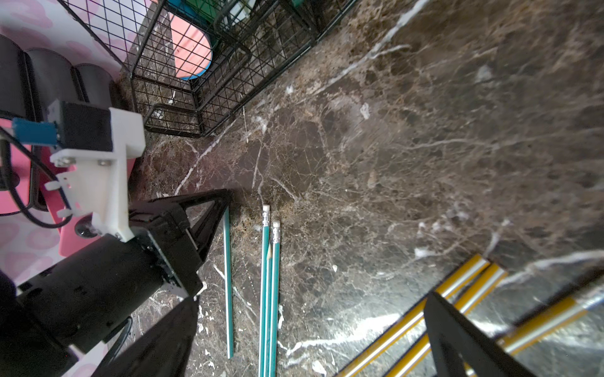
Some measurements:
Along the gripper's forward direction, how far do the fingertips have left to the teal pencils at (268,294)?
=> Around 8.6 cm.
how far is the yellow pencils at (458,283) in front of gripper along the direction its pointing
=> Around 3.1 cm.
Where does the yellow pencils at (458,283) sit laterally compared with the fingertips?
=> 9.2 cm to the right.
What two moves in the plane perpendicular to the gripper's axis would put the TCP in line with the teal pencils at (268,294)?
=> 3.7 cm to the left and 9.7 cm down.
